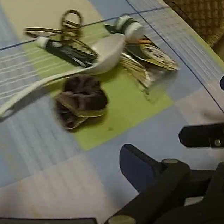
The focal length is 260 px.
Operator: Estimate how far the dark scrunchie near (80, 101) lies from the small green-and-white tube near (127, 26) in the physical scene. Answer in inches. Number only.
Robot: 5.6
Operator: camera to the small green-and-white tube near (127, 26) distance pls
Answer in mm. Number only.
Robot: 349
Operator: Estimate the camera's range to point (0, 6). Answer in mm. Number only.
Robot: 363
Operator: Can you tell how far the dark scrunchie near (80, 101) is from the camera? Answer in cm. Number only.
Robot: 27.4
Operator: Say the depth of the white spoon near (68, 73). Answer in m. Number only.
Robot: 0.305
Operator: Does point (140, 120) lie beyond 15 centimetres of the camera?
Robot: Yes
